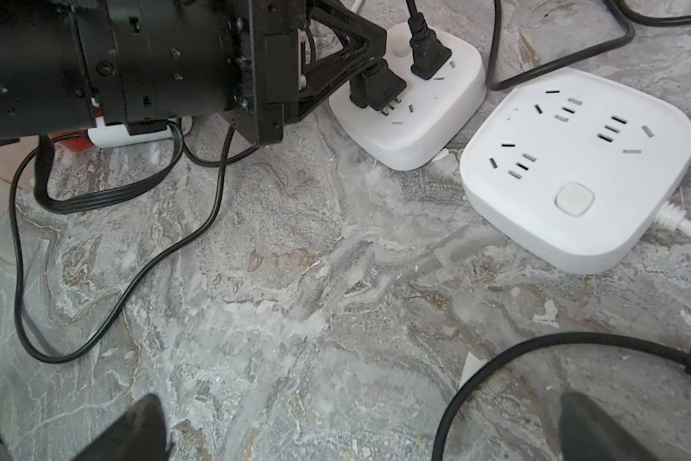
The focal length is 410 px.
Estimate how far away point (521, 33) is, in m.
0.315
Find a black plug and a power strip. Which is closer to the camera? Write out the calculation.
Black plug: at (431, 53), depth ≈ 27.8 cm
Power strip: at (576, 159), depth ≈ 21.8 cm
Depths: 21.8 < 27.8
Closer to the camera: power strip
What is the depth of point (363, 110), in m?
0.296
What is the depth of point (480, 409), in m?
0.207
